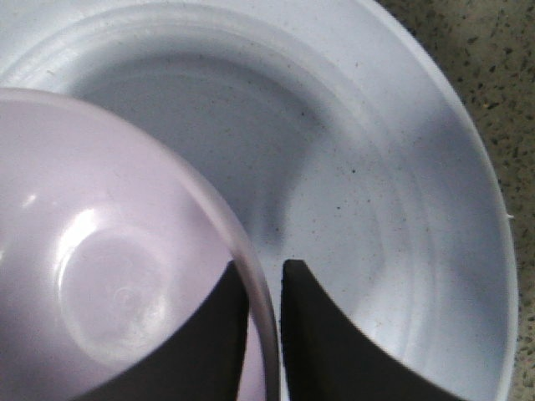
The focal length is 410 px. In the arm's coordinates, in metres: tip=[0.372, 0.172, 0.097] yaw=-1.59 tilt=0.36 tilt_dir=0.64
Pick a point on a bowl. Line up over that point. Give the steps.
Bowl: at (119, 238)
Going straight down, the gripper lands at: (268, 289)
Error right in the image ≈ -0.058 m
Error up in the image ≈ 0.007 m
Image right, in the arm's axes = (cos(yaw), sin(yaw)) = (cos(-1.59), sin(-1.59)) = (-0.019, -1.000)
Image up, in the arm's axes = (-sin(yaw), cos(yaw)) = (1.000, -0.019)
Move = error right · image right + error up · image up = -0.058 · (-0.019, -1.000) + 0.007 · (1.000, -0.019) = (0.008, 0.058) m
Target = tip + move = (0.372, 0.172) + (0.008, 0.058) = (0.380, 0.230) m
Distance to move = √(0.008² + 0.058²) = 0.059 m
Already lined up (within 0.02 m)? 0.059 ≥ 0.02, so no
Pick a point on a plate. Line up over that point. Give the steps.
Plate: at (328, 129)
Going straight down, the gripper lands at: (268, 289)
Error right in the image ≈ 0.014 m
Error up in the image ≈ 0.047 m
Image right, in the arm's axes = (cos(yaw), sin(yaw)) = (cos(-1.59), sin(-1.59)) = (-0.019, -1.000)
Image up, in the arm's axes = (-sin(yaw), cos(yaw)) = (1.000, -0.019)
Move = error right · image right + error up · image up = 0.014 · (-0.019, -1.000) + 0.047 · (1.000, -0.019) = (0.047, -0.015) m
Target = tip + move = (0.372, 0.172) + (0.047, -0.015) = (0.419, 0.157) m
Distance to move = √(0.047² + (-0.015)²) = 0.049 m
Already lined up (within 0.02 m)? 0.049 ≥ 0.02, so no
